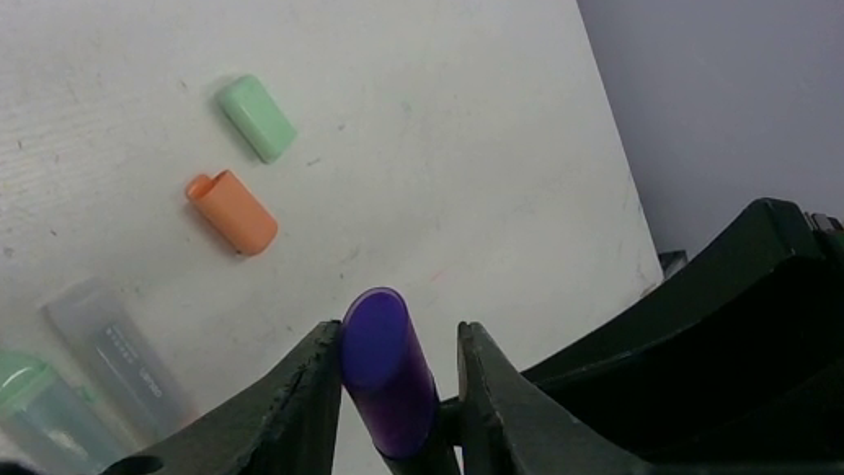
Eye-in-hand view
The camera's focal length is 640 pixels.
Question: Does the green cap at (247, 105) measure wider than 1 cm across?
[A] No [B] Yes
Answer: B

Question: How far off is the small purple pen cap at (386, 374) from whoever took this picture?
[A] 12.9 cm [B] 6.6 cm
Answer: A

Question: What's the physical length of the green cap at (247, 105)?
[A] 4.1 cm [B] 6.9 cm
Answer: A

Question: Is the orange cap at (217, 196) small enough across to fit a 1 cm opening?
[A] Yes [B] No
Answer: B

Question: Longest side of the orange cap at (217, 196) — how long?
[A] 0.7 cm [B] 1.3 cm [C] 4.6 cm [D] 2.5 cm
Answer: C

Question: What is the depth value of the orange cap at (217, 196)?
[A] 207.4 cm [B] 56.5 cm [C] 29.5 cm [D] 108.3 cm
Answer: C

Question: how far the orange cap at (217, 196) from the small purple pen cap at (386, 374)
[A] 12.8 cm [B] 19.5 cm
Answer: B

